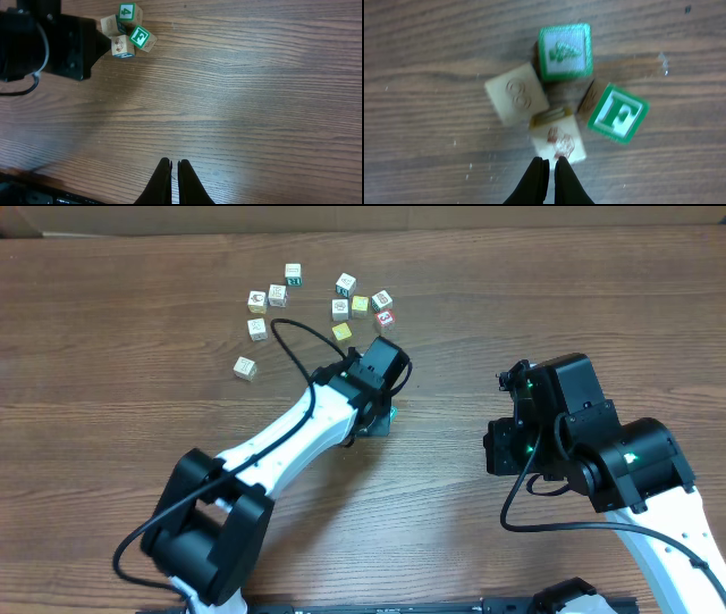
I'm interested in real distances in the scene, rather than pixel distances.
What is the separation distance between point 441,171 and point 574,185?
0.440 feet

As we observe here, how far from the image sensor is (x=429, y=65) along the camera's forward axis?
135mm

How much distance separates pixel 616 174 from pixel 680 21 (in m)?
0.125

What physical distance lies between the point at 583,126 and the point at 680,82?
0.263 feet

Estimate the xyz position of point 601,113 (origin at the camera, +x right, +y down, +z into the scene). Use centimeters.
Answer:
(3.3, 0.7, 11.0)

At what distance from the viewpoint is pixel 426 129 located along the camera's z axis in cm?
14.5

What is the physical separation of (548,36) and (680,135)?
131 millimetres

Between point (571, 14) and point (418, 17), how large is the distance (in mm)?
109

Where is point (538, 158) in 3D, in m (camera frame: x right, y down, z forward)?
(-0.004, 0.027, 0.088)

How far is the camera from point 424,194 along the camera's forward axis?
0.512ft

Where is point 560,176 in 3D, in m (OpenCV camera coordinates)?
(0.006, 0.028, 0.070)

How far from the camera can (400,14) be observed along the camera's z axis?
0.129 m

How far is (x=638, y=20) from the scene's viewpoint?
12.9 centimetres

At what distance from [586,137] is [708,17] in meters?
0.122

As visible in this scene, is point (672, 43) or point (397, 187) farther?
point (397, 187)

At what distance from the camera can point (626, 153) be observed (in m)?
0.148

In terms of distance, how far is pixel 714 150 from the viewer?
147mm

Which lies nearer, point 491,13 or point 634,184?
point 491,13

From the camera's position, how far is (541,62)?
105 millimetres

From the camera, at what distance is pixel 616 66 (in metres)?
0.135
